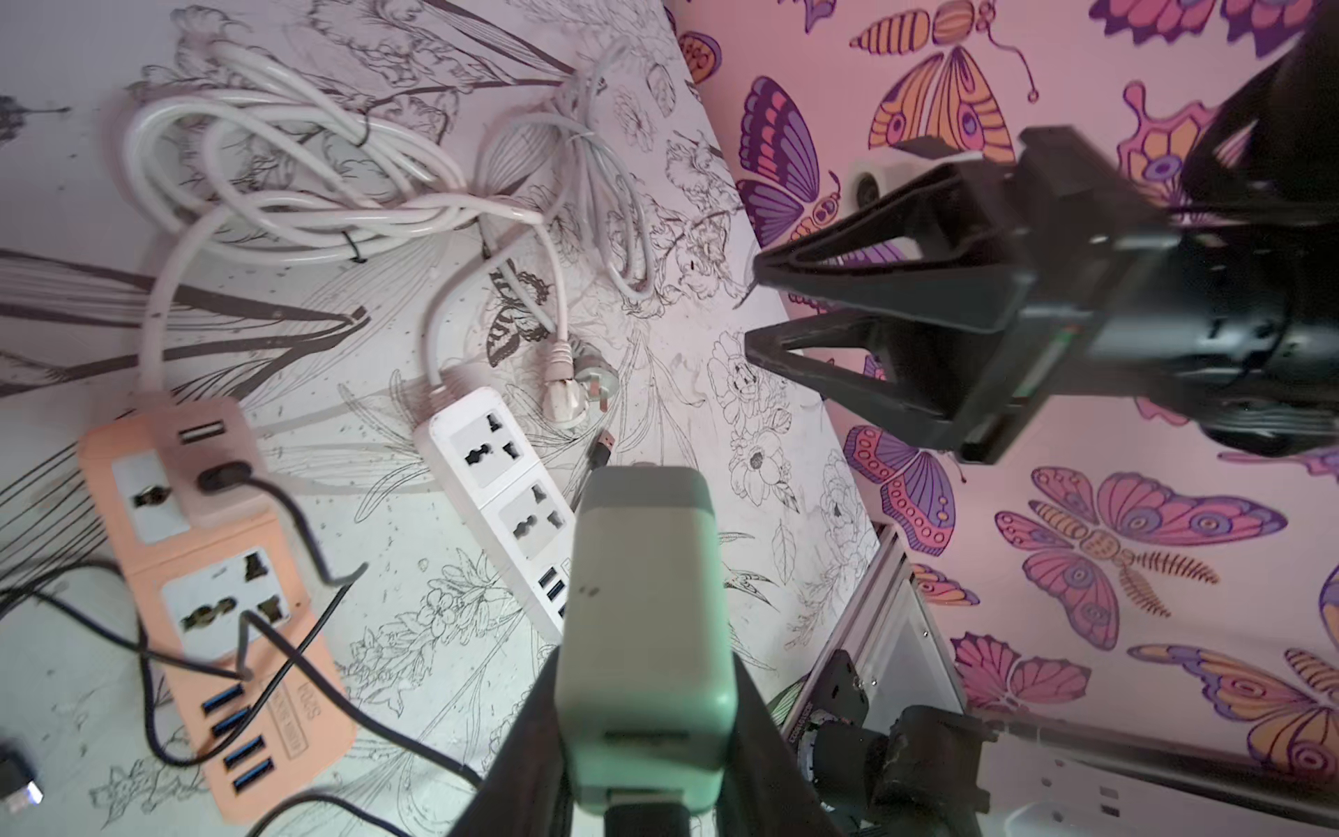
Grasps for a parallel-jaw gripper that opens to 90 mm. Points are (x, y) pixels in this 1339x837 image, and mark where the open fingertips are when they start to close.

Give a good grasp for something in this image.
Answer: [[236, 625], [331, 699]]

